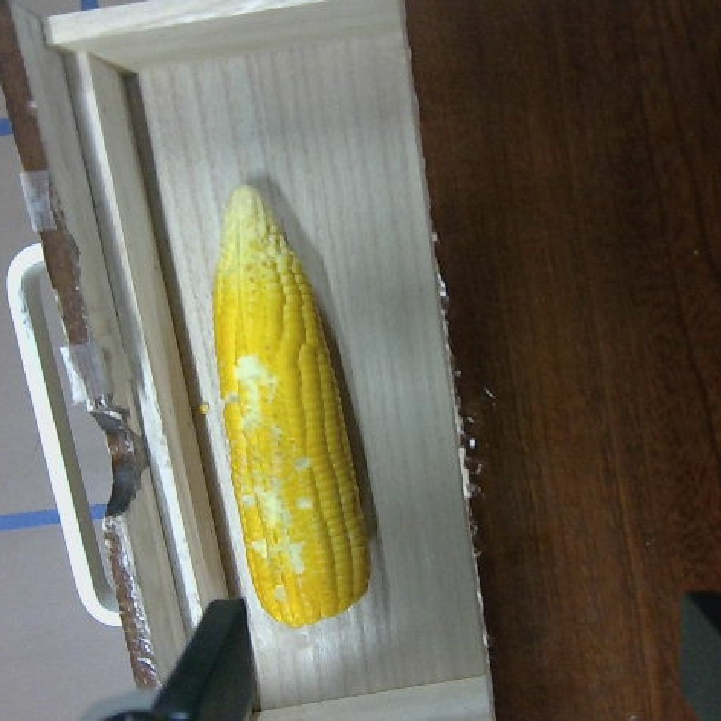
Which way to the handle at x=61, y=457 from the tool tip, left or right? From what I can see, left.
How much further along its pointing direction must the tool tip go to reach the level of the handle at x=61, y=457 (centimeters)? 13.8 cm forward.
